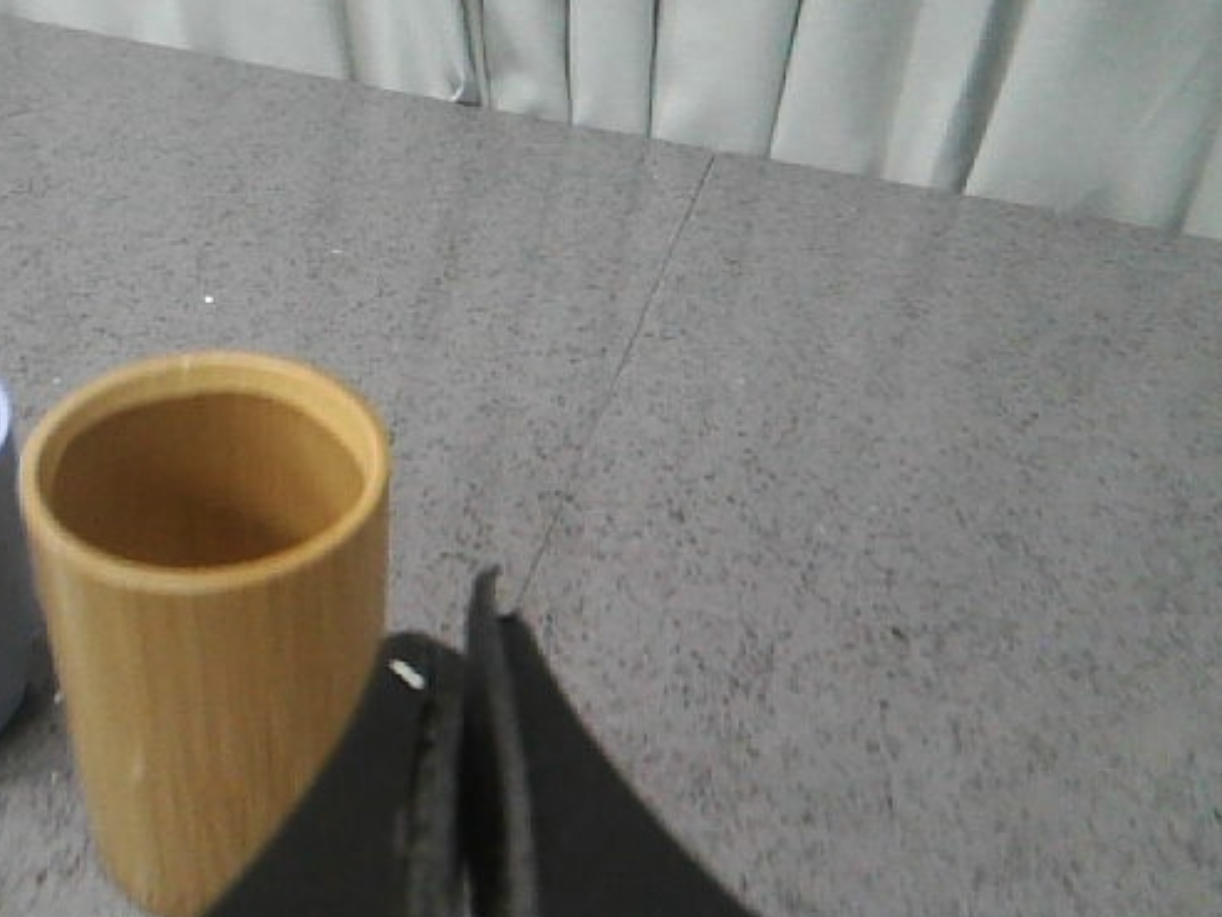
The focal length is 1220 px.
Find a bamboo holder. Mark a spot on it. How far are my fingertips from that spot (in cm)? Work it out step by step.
Where the fingertips would meet: at (467, 722), depth ≈ 11.7 cm
Bamboo holder: at (204, 491), depth ≈ 32.1 cm
Forward = object depth − fingertip depth = 32.1 − 11.7 = 20.4 cm
Right of the fingertips ≈ -6.4 cm
Down from the fingertips ≈ -0.5 cm
Distance = √(forward² + right² + down²) = √(20.4² + (-6.4)² + (-0.5)²) = 21.4 cm
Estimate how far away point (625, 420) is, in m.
0.506
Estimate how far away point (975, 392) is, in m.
0.533
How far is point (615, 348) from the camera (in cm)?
55.0
